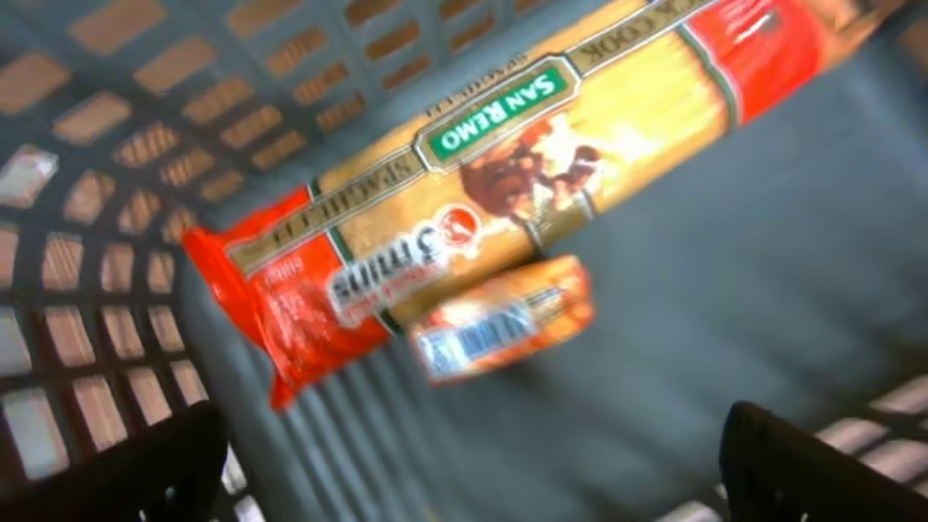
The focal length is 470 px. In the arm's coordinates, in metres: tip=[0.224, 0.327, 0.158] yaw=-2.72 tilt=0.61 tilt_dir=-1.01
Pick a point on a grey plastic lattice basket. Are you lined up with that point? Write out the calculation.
Grey plastic lattice basket: at (192, 102)
Going straight down, the gripper lands at: (490, 373)
Error right in the picture ~ -0.112 m
Error up in the picture ~ 0.106 m
Picture right, in the arm's axes = (cos(yaw), sin(yaw)) = (cos(-2.72), sin(-2.72)) = (-0.912, -0.409)
Picture up, in the arm's axes = (-sin(yaw), cos(yaw)) = (0.409, -0.912)
Move = error right * picture right + error up * picture up = -0.112 * (-0.912, -0.409) + 0.106 * (0.409, -0.912) = (0.145, -0.051) m
New position = tip + move = (0.224, 0.327) + (0.145, -0.051) = (0.369, 0.276) m
Length of the move = sqrt(0.145**2 + (-0.051)**2) = 0.154 m
Lined up (within 0.02 m)? 0.154 >= 0.02, so no
